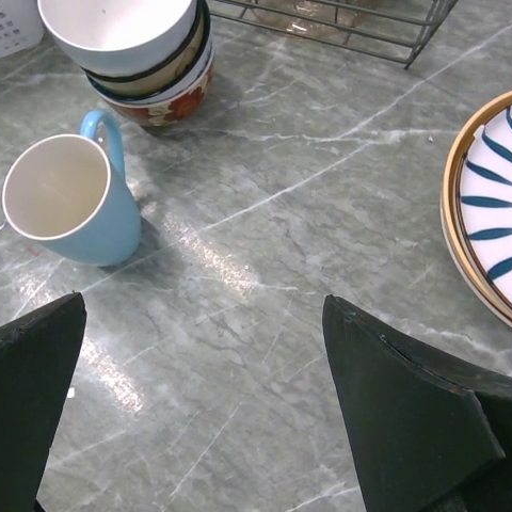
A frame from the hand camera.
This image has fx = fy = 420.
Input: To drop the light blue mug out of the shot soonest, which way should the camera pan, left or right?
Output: right
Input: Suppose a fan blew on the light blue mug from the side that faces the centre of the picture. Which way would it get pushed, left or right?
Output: left
